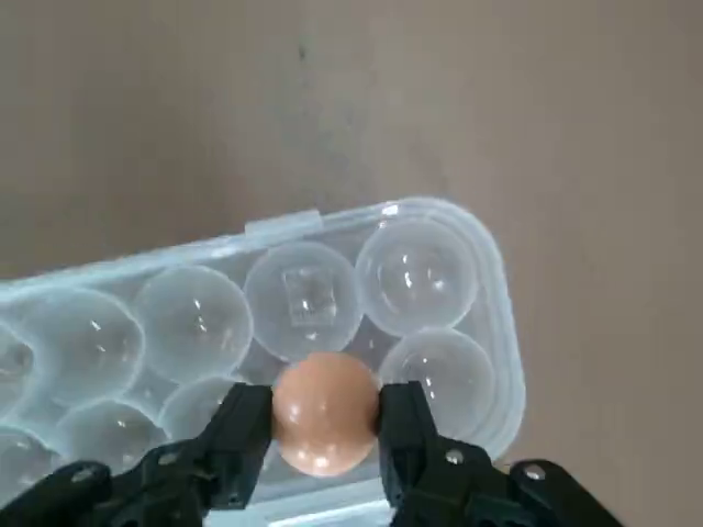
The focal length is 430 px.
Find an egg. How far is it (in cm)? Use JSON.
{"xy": [324, 424], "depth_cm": 12.1}
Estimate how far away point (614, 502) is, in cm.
20.7
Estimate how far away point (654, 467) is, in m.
0.207
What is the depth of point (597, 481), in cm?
20.7
